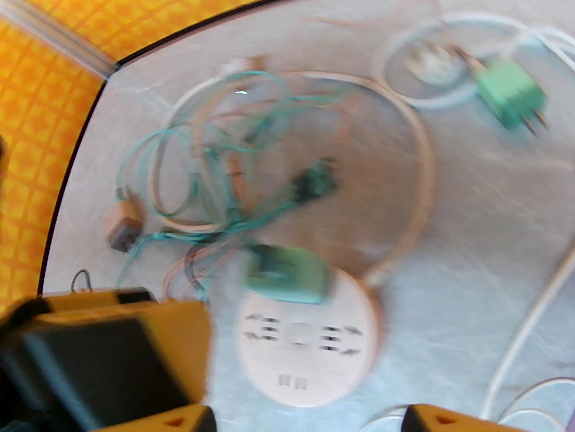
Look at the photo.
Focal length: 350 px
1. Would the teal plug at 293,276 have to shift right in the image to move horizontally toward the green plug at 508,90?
yes
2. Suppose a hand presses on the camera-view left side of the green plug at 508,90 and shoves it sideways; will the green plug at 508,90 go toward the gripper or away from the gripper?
away from the gripper
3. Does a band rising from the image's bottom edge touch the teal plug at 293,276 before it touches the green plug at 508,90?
yes
